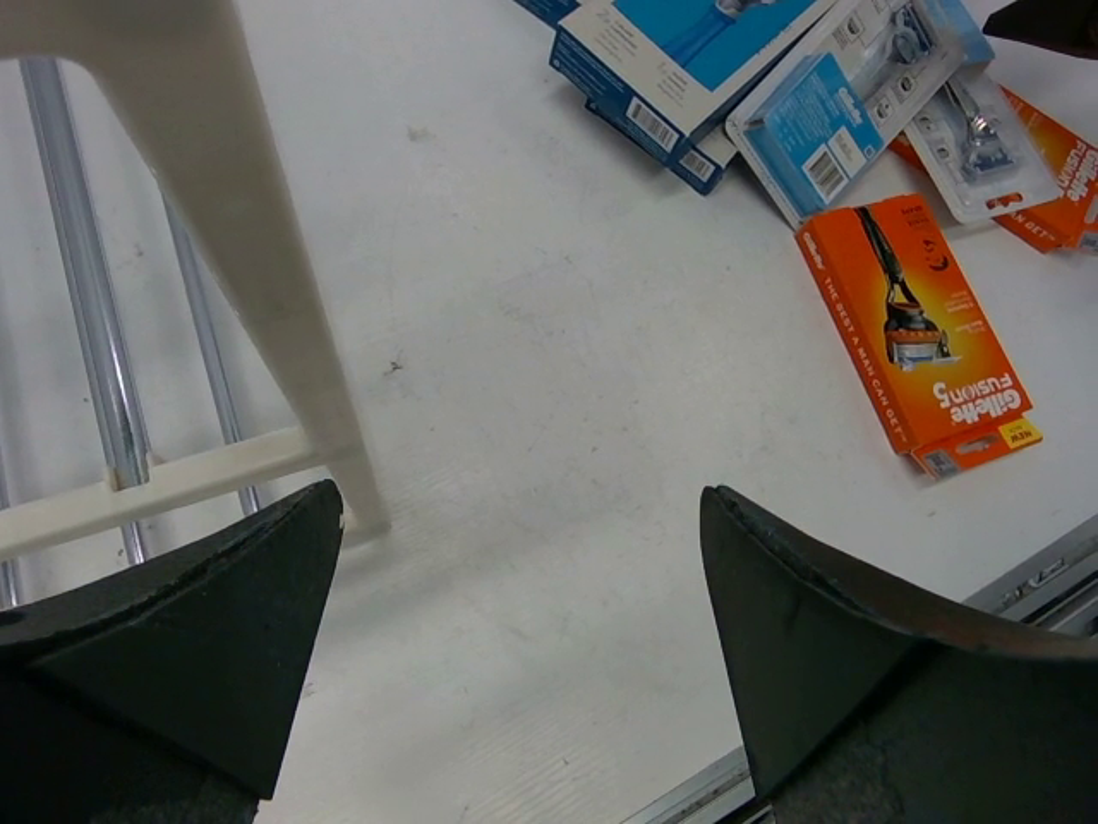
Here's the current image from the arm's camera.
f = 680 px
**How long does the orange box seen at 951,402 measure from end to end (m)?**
0.194

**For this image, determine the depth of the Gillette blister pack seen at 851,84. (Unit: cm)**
47.6

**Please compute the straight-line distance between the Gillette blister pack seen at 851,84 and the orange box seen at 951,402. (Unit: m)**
0.235

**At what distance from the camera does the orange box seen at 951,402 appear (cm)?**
44.6

